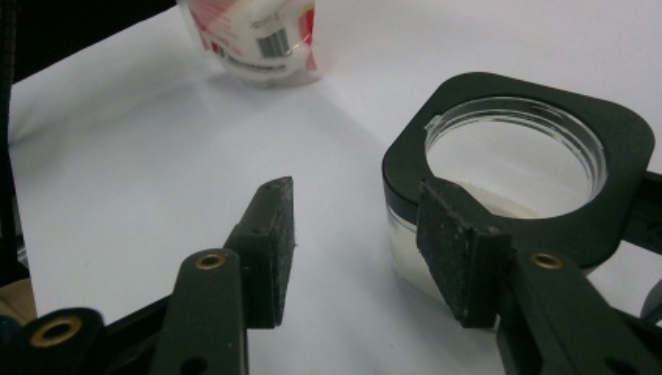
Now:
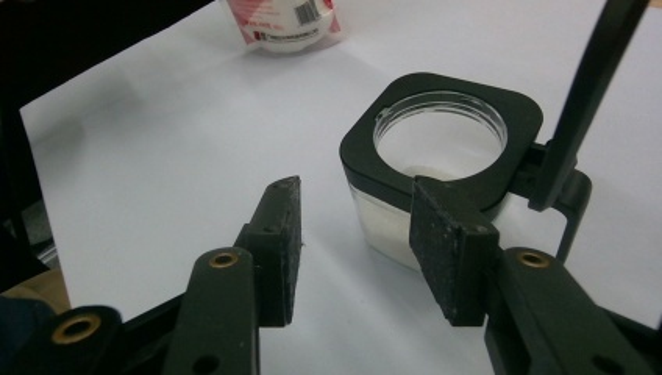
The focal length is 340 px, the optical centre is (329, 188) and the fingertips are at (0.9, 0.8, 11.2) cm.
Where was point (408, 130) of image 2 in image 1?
[459, 143]
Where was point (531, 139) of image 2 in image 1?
[643, 167]
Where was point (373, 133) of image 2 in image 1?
[425, 146]
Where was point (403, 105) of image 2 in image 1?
[457, 112]
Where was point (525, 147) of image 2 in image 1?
[636, 176]
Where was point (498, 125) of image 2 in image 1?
[588, 145]
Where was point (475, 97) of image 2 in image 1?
[554, 107]
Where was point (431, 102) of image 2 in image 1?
[491, 110]
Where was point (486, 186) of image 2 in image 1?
[589, 231]
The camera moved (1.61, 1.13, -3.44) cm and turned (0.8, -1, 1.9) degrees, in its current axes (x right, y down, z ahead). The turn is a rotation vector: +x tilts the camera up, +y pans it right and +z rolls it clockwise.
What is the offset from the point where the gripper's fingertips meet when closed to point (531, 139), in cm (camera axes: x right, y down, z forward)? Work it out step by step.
Same point in image 1: (643, 167)
Lens distortion: small
Without the rotation = (643, 167) rotated by (-0.8, 1, -1.9) degrees = (653, 161)
Shift in x = 653 − 531 = 122 px
Pixels from centre = 653 − 329 = 324 px
Depth = (focal length × move right − pixels from centre × move ahead) / shift = (340 × 1.61 − 324 × (-3.44)) / 122 = (547.4 − (-1114.56)) / 122 = 1661.96 / 122 = 13.6 cm
Right of the camera = (x − centre x) × depth / focal length = (531 − 329) × 13.6 / 340 = 8.1 cm
Down from the camera = (y − centre y) × depth / focal length = (139 − 188) × 13.6 / 340 = -2.0 cm
Offset = (right, down, depth) − fingertips = (8.1, -2.0, 13.6) − (0.9, 0.8, 11.2) = (7.2, -2.8, 2.4) cm
Between the fingers? no
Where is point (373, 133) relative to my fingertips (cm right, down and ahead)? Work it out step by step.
Same point in image 1: (425, 146)
Lens distortion: small
Without the rotation = (425, 146) rotated by (-0.8, 1, -1.9) degrees = (430, 147)
Shift in x = 430 − 373 = 57 px
Pixels from centre = 430 − 329 = 101 px
Depth = (focal length × move right − pixels from centre × move ahead) / shift = (340 × 1.61 − 101 × (-3.44)) / 57 = (547.4 − (-347.44)) / 57 = 894.84 / 57 = 15.7 cm
Right of the camera = (x − centre x) × depth / focal length = (373 − 329) × 15.7 / 340 = 2.0 cm
Down from the camera = (y − centre y) × depth / focal length = (133 − 188) × 15.7 / 340 = -2.5 cm
Offset = (right, down, depth) − fingertips = (2.0, -2.5, 15.7) − (0.9, 0.8, 11.2) = (1.1, -3.3, 4.5) cm
Between the fingers? no
